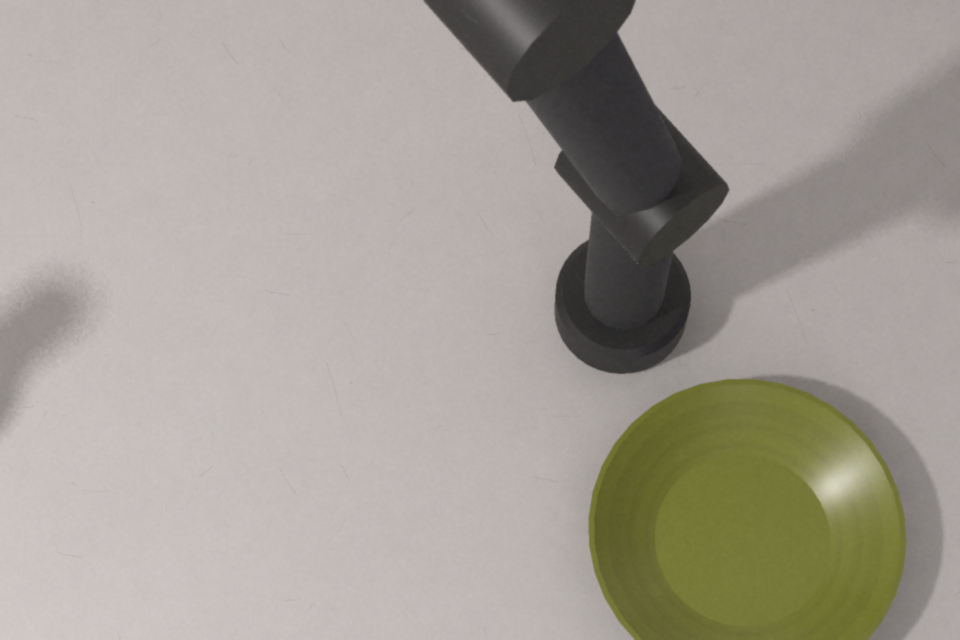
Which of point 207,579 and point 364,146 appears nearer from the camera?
point 207,579

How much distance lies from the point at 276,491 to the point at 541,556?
0.482 ft

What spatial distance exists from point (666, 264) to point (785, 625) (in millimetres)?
206

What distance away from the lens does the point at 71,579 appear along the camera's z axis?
3.699 feet

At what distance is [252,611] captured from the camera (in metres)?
1.121

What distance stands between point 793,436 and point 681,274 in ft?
0.346

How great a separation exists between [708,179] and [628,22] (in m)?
0.288

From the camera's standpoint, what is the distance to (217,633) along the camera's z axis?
111.7 centimetres

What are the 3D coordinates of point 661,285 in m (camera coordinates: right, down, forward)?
(0.093, -0.018, 1.087)

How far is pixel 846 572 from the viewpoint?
3.656ft

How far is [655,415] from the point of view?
112.8cm

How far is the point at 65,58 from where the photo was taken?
1224mm

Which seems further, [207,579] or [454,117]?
[454,117]

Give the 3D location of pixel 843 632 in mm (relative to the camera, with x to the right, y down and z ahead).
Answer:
(188, 161, 1094)

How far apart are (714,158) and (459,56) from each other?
0.158m

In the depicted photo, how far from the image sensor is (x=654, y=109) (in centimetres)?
87.0

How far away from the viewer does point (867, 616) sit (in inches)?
43.08

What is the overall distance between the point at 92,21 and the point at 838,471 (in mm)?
499

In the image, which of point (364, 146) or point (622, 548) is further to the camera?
point (364, 146)

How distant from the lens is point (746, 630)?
1.109 meters

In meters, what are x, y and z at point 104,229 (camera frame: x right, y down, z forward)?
(-0.211, -0.051, 1.191)
